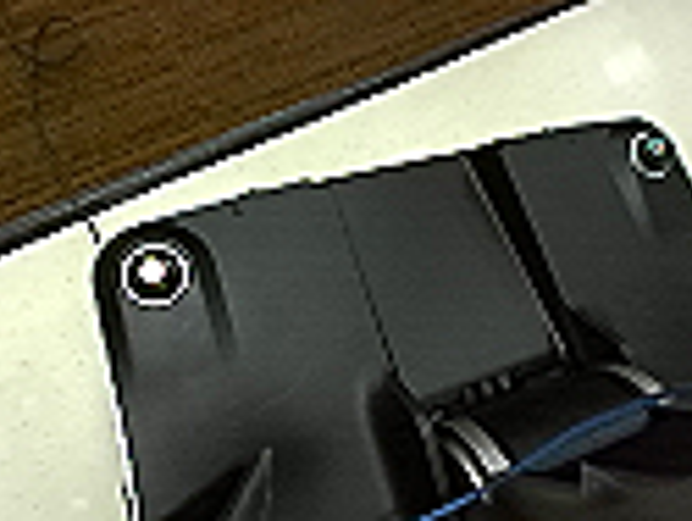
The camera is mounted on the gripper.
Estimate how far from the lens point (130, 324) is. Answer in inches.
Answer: Looks like 15.7 in.
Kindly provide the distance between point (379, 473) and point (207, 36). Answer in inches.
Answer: Roughly 27.3 in.
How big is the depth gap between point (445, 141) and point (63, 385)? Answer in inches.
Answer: The gap is 9.0 in.
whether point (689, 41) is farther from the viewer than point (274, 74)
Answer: Yes
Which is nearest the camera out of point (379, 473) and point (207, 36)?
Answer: Point (379, 473), by the look of it.
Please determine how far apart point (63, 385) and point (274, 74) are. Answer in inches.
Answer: Roughly 21.5 in in a straight line.
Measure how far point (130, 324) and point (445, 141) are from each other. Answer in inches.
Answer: It comes to 25.0 in.
